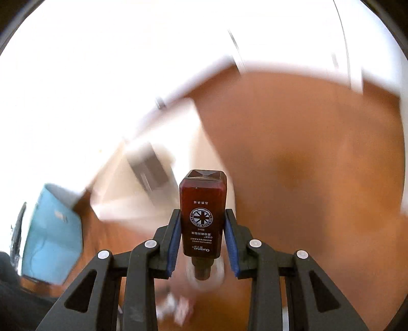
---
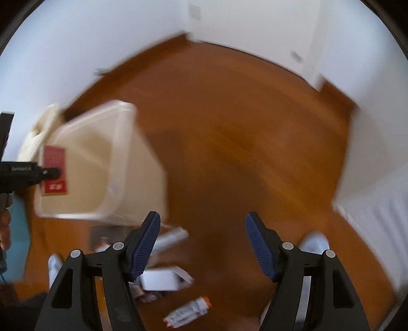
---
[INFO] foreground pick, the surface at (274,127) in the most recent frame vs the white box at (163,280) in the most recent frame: the white box at (163,280) in the most recent frame
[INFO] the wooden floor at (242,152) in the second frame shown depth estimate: 44.6 cm
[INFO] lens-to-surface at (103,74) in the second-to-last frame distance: 60.6 cm
